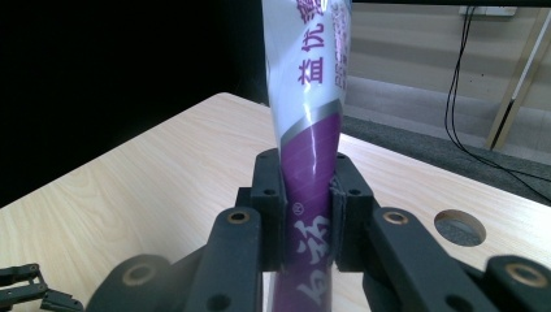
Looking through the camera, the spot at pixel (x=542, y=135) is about 1.206 metres away.
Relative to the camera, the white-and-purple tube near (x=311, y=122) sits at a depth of 0.084 metres.
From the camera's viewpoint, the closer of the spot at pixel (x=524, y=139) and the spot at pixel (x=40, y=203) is the spot at pixel (x=40, y=203).
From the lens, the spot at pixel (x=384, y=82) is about 1.512 metres away.
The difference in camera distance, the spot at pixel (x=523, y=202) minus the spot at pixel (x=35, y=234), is -0.078 metres.
